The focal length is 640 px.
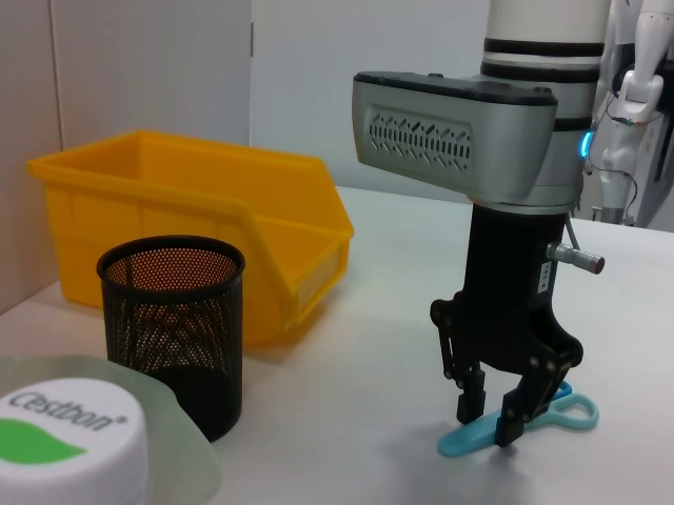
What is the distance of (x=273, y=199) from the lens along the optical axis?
56.7cm

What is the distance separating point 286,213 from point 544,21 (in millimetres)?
332

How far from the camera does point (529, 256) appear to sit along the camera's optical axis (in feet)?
1.02

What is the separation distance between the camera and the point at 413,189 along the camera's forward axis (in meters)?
0.90

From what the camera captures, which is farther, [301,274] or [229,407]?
[301,274]

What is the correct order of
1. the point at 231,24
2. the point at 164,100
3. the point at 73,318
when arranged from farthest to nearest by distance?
the point at 231,24
the point at 164,100
the point at 73,318

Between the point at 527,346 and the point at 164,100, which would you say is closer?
the point at 527,346

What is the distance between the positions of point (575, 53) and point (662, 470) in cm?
26.4

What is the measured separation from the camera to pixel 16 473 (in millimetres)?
107

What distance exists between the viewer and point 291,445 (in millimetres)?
389

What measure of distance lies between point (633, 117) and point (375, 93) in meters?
1.67

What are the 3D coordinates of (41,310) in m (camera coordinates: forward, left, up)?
(0.524, 0.233, -0.045)

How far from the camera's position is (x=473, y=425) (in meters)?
0.40

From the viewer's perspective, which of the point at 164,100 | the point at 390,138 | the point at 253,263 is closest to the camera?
the point at 390,138

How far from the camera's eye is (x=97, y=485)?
112mm

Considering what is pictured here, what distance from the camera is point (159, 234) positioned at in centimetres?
46.7

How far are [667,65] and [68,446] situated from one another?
6.591 feet

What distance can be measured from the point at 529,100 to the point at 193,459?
8.39 inches

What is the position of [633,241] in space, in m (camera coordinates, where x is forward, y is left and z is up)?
(0.754, -0.353, 0.016)

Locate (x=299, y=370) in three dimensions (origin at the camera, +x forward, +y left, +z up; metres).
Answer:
(0.465, 0.022, -0.084)

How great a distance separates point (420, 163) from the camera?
0.936 ft

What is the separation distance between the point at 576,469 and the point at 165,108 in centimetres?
53.3

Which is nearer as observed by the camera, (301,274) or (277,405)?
(277,405)
